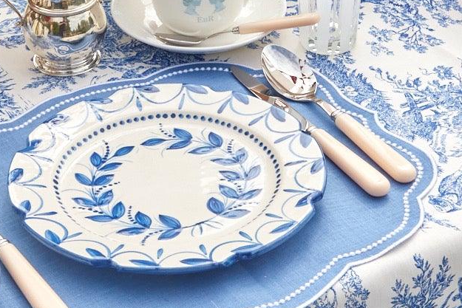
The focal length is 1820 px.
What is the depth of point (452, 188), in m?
1.401
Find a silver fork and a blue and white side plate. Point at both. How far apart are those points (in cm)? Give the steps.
Silver fork: at (2, 246), depth ≈ 133.2 cm
Blue and white side plate: at (168, 177), depth ≈ 140.0 cm
Offset in the image plane ≈ 12.5 cm
Depth offset = 140.0 - 133.2 = 6.8 cm
Straight-line distance = sqrt(offset in the image plane^2 + depth offset^2) = sqrt(12.5^2 + 6.8^2) = 14.2 cm
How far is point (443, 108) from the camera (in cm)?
149.4
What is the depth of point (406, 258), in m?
1.339
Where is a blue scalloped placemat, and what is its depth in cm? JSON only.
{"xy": [194, 295], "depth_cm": 130.8}
